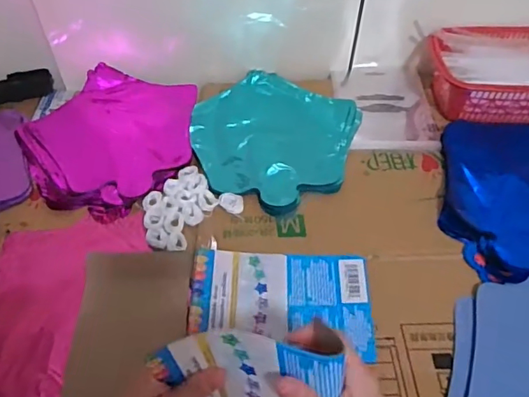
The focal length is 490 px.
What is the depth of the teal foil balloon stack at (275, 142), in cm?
65.7
